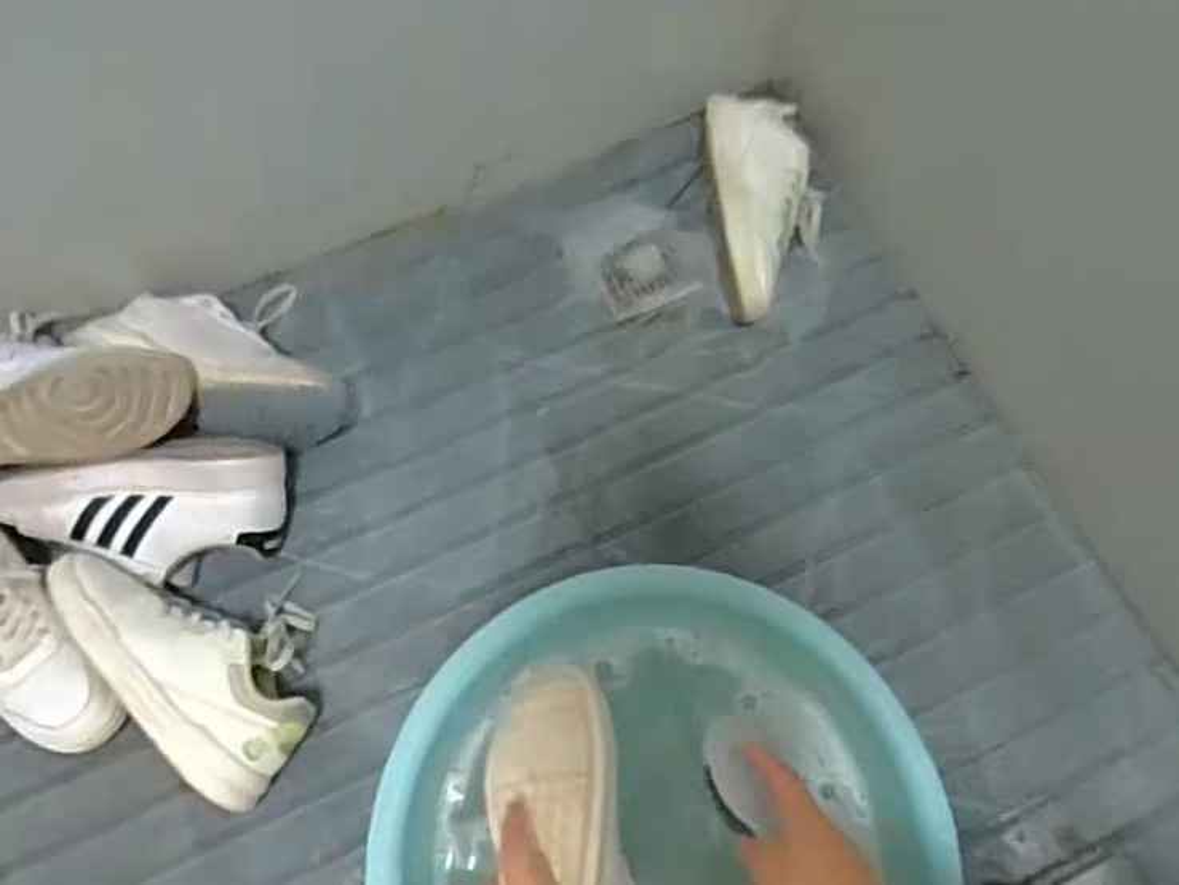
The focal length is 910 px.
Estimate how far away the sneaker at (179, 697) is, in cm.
72.9
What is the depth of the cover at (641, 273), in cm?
92.1
